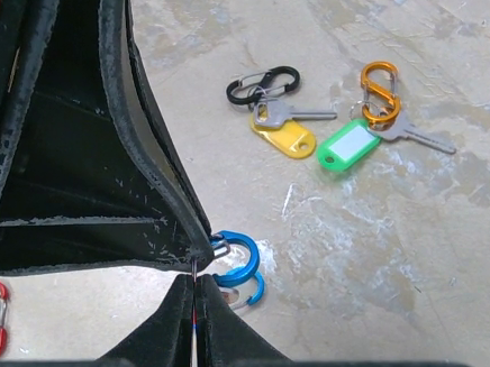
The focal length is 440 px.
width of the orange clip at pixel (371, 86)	0.02m
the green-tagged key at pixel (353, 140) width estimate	0.02m
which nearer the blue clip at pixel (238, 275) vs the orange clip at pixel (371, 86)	the blue clip
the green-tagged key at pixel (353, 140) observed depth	0.27m
